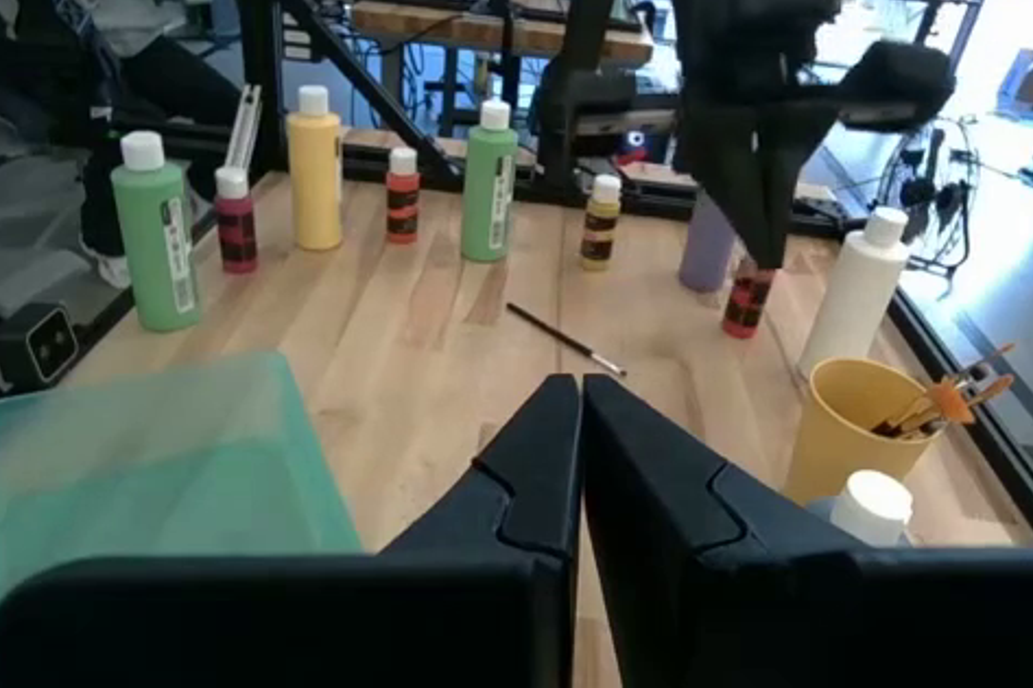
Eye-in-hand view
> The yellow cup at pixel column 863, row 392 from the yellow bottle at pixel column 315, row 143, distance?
0.513 m
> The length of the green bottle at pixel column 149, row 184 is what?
0.163 m
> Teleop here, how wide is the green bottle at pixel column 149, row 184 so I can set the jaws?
0.048 m
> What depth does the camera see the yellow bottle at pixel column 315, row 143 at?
0.672 m
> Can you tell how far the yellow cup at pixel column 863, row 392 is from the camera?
0.477 m
